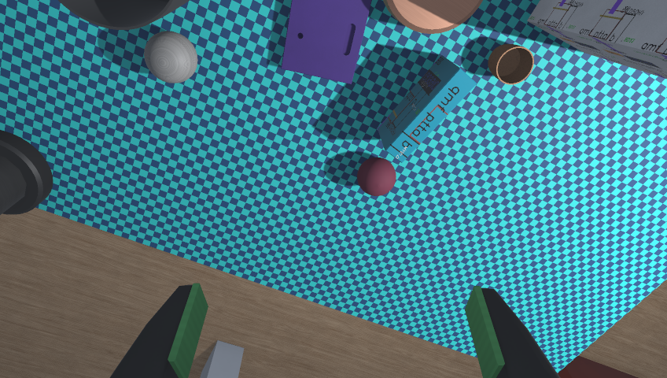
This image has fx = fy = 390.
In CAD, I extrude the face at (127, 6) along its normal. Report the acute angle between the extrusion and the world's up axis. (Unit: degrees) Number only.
85
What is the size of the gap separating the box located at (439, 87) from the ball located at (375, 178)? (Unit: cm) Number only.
1.7
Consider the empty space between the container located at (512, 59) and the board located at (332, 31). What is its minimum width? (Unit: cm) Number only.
12.0
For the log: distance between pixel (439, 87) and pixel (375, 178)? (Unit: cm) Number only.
10.4
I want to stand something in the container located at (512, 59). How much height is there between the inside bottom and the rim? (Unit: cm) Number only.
2.2
